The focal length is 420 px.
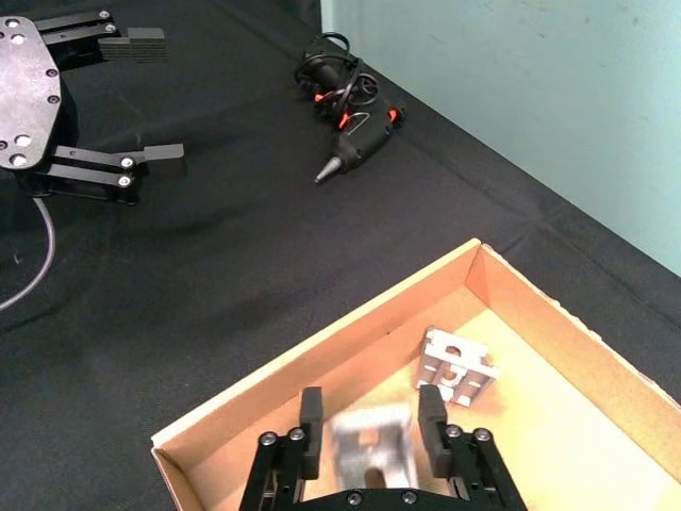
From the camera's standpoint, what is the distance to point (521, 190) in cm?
34.2

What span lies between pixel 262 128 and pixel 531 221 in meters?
0.242

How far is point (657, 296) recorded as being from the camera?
0.920 feet

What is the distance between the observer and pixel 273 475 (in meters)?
0.126

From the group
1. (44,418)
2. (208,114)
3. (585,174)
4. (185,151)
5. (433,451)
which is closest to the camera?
(433,451)

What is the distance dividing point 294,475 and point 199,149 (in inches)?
11.79

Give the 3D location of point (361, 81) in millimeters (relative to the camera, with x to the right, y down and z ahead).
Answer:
(18, -149, 356)

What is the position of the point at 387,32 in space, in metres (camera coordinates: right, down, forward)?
(0.095, -0.442, 0.821)

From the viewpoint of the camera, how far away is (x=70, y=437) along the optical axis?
208 mm

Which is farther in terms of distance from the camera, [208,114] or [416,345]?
[208,114]

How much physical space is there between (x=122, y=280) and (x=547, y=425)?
265 mm

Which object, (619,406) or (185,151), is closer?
(619,406)

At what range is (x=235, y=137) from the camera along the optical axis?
0.368m

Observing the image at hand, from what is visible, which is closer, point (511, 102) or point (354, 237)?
point (354, 237)

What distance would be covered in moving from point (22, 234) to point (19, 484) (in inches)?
6.49

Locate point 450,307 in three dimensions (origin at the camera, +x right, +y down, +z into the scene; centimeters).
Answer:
(7.0, 3.2, 26.6)

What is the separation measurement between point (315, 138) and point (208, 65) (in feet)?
0.564

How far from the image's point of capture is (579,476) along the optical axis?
8.16 inches

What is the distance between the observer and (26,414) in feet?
0.699

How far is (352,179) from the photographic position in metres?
0.342

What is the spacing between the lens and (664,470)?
0.695 ft

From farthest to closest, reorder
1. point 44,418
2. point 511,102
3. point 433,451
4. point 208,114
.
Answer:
1. point 511,102
2. point 208,114
3. point 44,418
4. point 433,451

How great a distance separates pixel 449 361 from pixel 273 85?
339 millimetres
